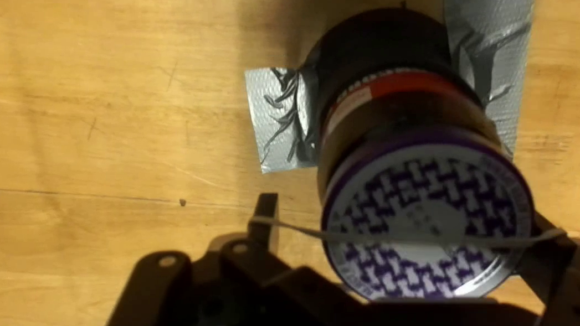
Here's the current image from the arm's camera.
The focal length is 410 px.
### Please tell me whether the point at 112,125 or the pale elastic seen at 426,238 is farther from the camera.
The point at 112,125.

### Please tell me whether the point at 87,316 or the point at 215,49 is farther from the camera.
The point at 87,316.

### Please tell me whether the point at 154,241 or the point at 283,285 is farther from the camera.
The point at 154,241.

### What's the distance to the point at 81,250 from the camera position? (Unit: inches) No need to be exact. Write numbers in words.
Thirteen inches.

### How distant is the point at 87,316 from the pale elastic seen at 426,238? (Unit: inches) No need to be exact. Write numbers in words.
Thirteen inches.

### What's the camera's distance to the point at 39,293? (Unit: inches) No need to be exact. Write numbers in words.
Thirteen inches.

